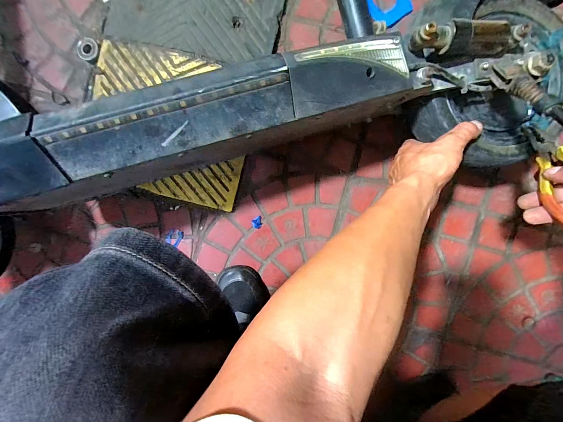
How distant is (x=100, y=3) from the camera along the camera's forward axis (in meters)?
0.49

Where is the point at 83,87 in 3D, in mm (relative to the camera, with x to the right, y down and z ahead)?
(-371, -232, 496)

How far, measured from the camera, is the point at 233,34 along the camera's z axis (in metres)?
0.46

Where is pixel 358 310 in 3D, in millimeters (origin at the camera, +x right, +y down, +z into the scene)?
(53, 69, 184)

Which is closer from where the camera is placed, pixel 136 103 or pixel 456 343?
pixel 136 103

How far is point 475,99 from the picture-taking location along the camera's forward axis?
14.29 inches

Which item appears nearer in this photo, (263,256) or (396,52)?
(396,52)

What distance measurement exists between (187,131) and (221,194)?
213 mm

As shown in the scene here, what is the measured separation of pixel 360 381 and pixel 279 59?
28.9 cm

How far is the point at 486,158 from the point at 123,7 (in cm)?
64.7

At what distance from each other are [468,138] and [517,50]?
0.12m

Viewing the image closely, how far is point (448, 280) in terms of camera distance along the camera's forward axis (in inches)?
20.06

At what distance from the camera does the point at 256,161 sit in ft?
1.62

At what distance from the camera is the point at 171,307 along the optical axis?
14.9 centimetres

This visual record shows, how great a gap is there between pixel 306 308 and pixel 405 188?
0.18 metres

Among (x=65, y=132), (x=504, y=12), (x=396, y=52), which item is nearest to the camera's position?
(x=65, y=132)

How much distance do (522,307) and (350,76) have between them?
55.2 cm

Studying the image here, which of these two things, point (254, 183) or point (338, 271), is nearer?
point (338, 271)

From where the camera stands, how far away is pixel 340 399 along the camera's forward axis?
156 mm

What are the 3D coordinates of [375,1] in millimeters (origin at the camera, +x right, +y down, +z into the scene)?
(168, -376, 477)

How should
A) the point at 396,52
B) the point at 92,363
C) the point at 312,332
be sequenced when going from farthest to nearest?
the point at 396,52 > the point at 312,332 > the point at 92,363

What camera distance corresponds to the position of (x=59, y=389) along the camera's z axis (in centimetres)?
9.9

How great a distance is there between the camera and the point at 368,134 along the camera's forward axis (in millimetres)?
495
